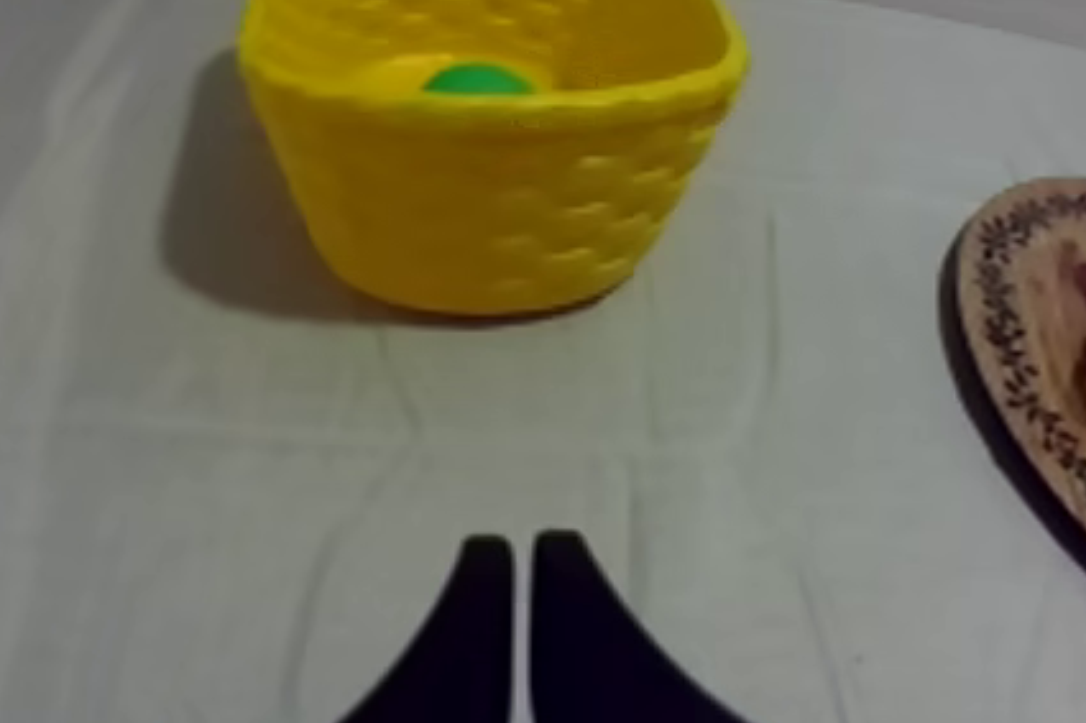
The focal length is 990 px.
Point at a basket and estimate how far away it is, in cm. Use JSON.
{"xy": [484, 203], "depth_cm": 34.7}
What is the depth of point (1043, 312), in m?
0.436
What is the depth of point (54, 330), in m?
0.386
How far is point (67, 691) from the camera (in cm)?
27.5
